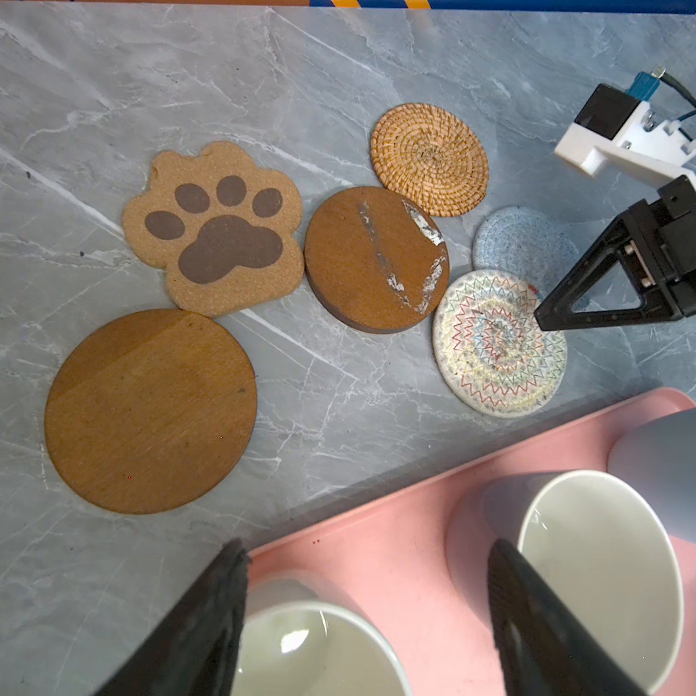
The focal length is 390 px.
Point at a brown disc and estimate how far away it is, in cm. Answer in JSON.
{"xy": [152, 390], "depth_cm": 22.6}
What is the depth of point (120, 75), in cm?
29.1
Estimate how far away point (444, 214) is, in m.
0.32
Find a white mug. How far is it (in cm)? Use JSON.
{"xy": [586, 530], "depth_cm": 22.4}
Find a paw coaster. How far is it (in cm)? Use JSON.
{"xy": [210, 225], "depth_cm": 26.6}
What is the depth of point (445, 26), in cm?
39.6
